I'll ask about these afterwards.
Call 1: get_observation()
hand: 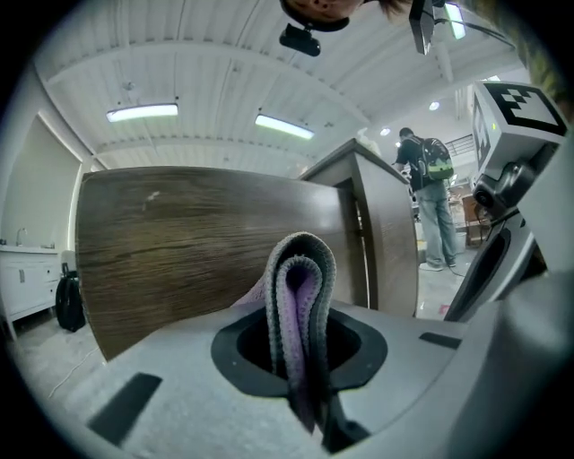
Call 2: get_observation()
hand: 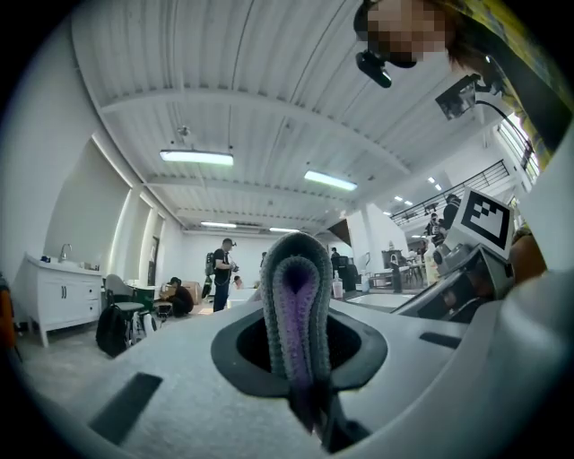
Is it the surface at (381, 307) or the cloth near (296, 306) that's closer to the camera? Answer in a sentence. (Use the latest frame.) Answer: The cloth near (296, 306) is closer.
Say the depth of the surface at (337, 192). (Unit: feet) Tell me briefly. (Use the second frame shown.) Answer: 11.6 ft from the camera.
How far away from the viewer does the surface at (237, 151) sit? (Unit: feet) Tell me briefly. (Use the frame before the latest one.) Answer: 9.9 ft from the camera.
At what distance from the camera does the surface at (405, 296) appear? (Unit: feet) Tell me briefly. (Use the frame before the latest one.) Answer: Estimated at 1.1 ft.
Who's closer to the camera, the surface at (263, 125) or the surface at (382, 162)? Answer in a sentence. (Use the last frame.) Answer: The surface at (263, 125) is nearer.
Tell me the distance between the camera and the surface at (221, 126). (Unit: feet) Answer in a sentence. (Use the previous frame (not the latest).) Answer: The depth is 7.0 ft.
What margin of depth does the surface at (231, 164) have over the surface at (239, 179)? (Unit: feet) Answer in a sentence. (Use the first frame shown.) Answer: The surface at (231, 164) is farther by 11.2 ft.
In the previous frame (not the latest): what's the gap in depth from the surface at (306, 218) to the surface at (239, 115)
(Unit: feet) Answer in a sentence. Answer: The surface at (239, 115) is farther by 5.9 ft.
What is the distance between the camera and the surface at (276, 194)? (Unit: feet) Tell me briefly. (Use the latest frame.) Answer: Looks like 10.7 ft.
